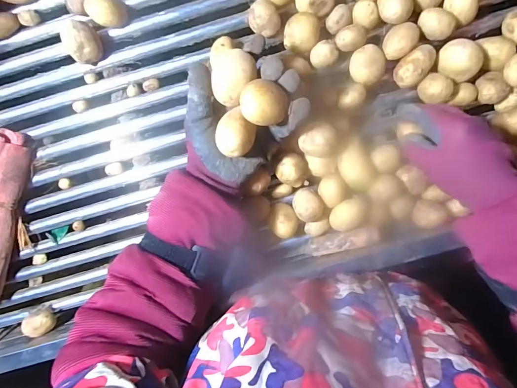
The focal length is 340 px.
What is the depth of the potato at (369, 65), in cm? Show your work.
Edges: (368, 44), (367, 86)
Real size ~ 5.5 cm
Size in the image = sqrt((368 - 367)**2 + (86 - 44)**2) = 42 px
Depth = focal length * real size / size in the image = 340 * 5.5 / 42 = 44.5 cm
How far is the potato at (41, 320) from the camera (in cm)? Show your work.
Edges: (21, 332), (55, 314)
Real size ~ 5.4 cm
Size in the image = sqrt((55 - 21)**2 + (332 - 314)**2) = 38 px
Depth = focal length * real size / size in the image = 340 * 5.4 / 38 = 48.3 cm
